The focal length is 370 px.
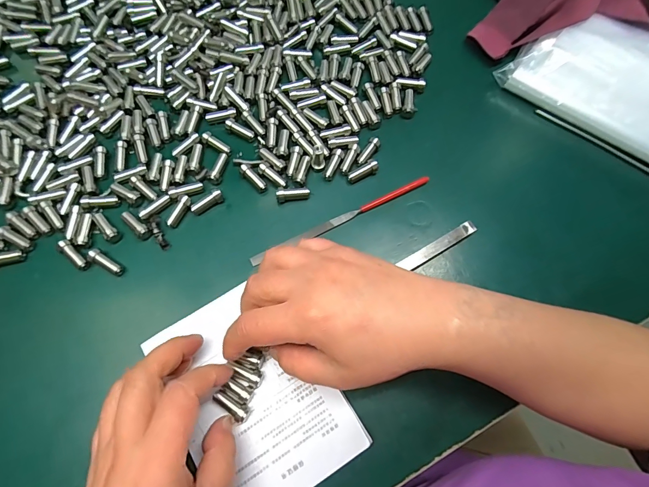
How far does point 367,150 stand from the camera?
31.4 cm

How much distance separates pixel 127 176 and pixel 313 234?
0.524 feet

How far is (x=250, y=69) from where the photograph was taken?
341 mm

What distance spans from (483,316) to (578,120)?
0.774 ft

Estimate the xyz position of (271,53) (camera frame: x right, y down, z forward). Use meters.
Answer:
(-0.051, -0.181, 0.351)

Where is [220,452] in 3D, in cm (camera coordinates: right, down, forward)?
(-6.1, 12.2, 21.5)

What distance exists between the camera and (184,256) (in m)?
0.290

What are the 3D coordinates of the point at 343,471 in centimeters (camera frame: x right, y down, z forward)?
(1.2, 14.8, 23.8)

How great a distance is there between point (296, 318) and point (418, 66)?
277 millimetres

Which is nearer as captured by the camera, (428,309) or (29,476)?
(428,309)

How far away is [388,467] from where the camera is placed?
23.8 centimetres

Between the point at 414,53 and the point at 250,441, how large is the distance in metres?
0.359

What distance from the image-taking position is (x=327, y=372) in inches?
8.37

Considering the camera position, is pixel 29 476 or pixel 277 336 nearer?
pixel 277 336

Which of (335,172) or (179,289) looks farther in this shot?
(335,172)

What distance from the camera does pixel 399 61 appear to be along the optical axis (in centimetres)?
35.1

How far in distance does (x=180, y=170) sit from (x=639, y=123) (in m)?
0.386

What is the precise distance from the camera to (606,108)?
320mm

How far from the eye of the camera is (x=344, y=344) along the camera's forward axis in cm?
19.6

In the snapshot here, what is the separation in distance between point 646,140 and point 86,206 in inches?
18.32

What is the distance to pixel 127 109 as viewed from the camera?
32.5 cm

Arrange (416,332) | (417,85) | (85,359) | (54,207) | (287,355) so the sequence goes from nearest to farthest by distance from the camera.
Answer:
1. (416,332)
2. (287,355)
3. (85,359)
4. (54,207)
5. (417,85)

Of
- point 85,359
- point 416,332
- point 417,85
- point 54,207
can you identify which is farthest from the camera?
point 417,85
